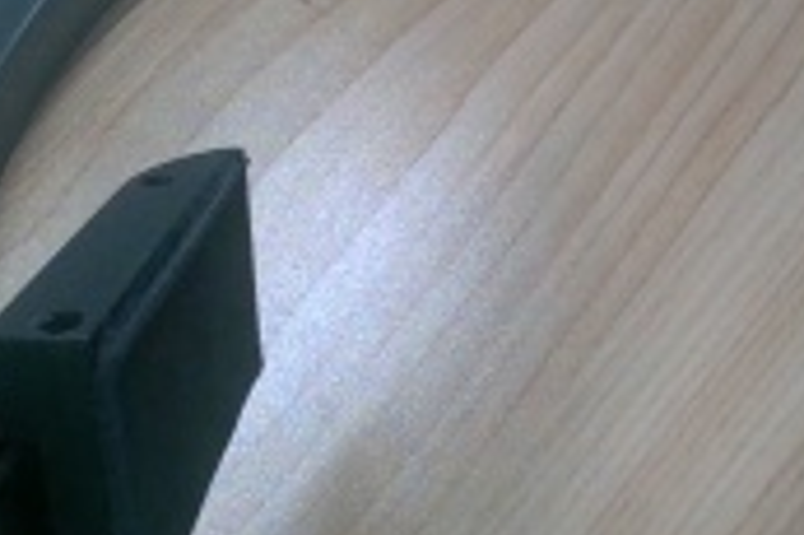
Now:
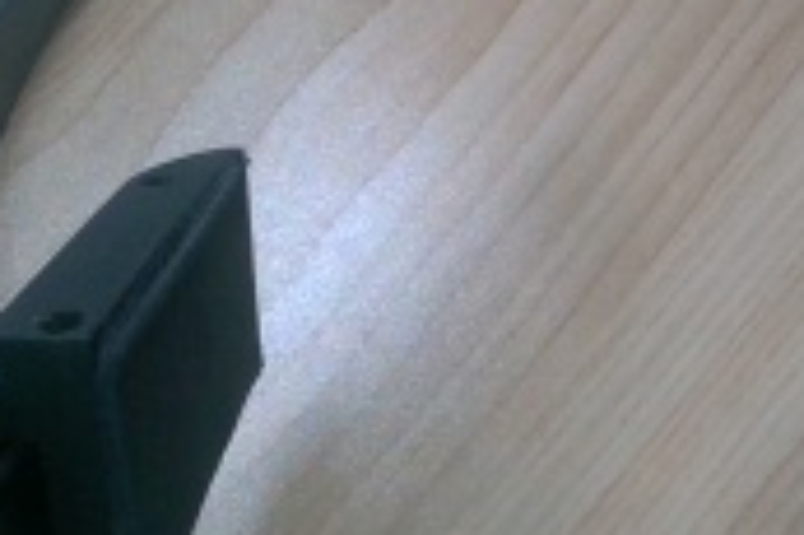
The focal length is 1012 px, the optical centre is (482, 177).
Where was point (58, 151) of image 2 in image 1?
[29, 248]
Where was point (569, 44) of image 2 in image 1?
[521, 124]
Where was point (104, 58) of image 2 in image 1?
[73, 155]
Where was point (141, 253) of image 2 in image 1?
on the gripper
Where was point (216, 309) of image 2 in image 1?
on the gripper
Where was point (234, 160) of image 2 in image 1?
on the gripper
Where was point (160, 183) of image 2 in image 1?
on the gripper
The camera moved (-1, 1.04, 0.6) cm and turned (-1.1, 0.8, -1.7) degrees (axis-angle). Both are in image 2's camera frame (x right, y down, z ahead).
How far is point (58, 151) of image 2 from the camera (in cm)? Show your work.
In image 1: (29, 248)
Lens distortion: small
Corrected for the turn = (29, 248) rotated by (1.1, -0.8, 1.7) degrees = (11, 215)
Shift in y = 215 − 151 = 64 px
Pixels from centre = 215 − 177 = 38 px
Depth = (focal length × move down − pixels from centre × move ahead) ÷ shift = (1012 × 1.04 − 38 × 0.6) ÷ 64 = (1052.48 − 22.8) ÷ 64 = 1029.68 ÷ 64 = 16.1 cm
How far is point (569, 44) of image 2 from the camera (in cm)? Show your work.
In image 1: (521, 124)
Lens distortion: small
Corrected for the turn = (521, 124) rotated by (1.1, -0.8, 1.7) degrees = (509, 105)
Shift in y = 105 − 44 = 61 px
Pixels from centre = 105 − 177 = -72 px
Depth = (focal length × move down − pixels from centre × move ahead) ÷ shift = (1012 × 1.04 − (-72) × 0.6) ÷ 61 = (1052.48 − (-43.2)) ÷ 61 = 1095.68 ÷ 61 = 18.0 cm
